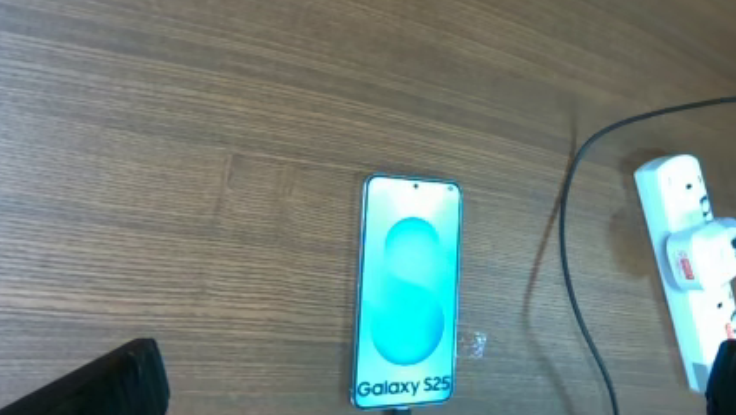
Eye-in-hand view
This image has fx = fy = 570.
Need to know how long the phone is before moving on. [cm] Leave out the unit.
14.6
